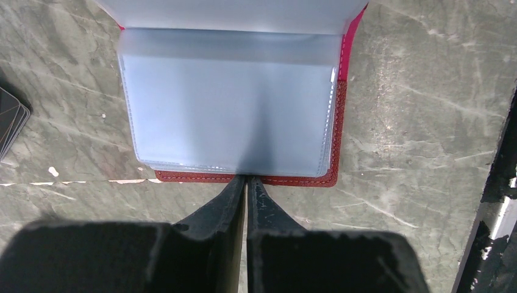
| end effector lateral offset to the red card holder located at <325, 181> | Right: 0.044 metres. |
